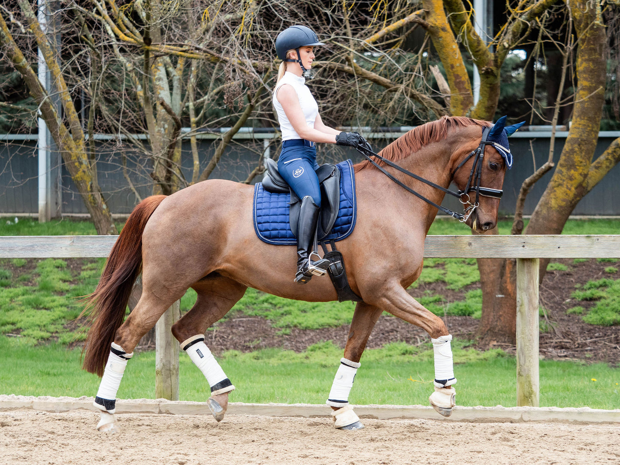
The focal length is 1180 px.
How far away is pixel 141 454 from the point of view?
7.17 m

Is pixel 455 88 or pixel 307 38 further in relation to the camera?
pixel 455 88

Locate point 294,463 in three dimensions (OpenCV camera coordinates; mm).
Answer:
(-89, 1327, 6797)

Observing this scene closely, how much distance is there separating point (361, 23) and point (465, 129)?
16747 mm

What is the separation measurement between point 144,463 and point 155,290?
161cm

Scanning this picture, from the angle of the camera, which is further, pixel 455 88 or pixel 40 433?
pixel 455 88

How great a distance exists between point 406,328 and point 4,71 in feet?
31.4

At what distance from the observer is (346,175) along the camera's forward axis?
8141 millimetres

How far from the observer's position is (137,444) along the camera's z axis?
25.0 feet

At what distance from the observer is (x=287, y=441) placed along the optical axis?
7.77 m

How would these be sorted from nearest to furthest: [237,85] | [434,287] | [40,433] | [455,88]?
[40,433]
[237,85]
[455,88]
[434,287]

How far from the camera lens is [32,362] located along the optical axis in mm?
14844

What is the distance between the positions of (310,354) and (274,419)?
7.35m

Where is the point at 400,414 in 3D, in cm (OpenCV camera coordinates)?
(69, 137, 891)

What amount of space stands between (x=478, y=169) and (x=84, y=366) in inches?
126

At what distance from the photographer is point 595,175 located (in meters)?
14.7

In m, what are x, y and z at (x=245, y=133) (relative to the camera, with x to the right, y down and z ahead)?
(-1.37, -2.09, 24.91)

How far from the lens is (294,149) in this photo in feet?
26.8

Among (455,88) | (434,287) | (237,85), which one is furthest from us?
(434,287)

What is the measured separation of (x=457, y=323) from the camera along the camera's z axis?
696 inches

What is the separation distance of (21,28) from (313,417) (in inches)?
302

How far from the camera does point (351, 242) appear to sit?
7.80m
